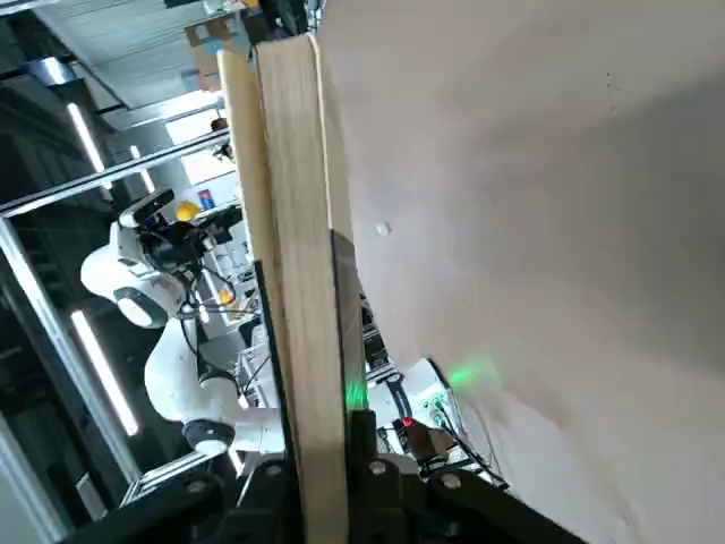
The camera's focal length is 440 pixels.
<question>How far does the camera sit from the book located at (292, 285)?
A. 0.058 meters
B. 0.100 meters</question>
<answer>B</answer>
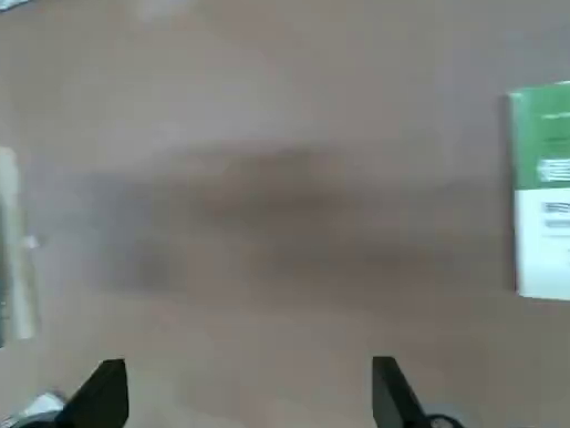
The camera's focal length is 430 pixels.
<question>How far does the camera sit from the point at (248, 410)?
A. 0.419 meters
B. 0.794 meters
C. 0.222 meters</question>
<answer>B</answer>
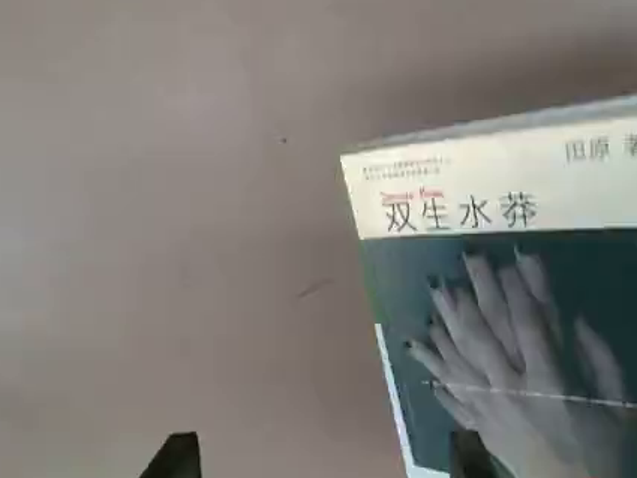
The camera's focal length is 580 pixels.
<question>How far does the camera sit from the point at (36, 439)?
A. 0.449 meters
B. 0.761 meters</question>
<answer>B</answer>
